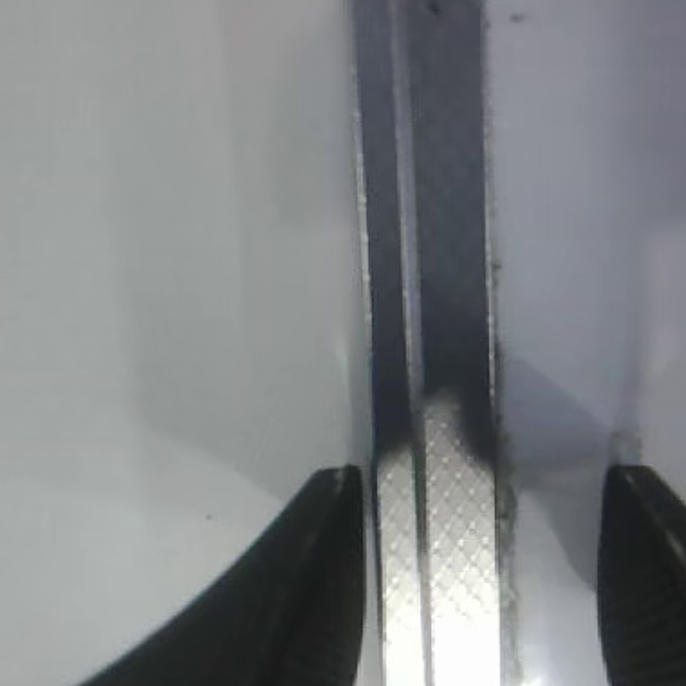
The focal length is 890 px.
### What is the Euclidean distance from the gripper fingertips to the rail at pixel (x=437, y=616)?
My estimate: 1.3cm.

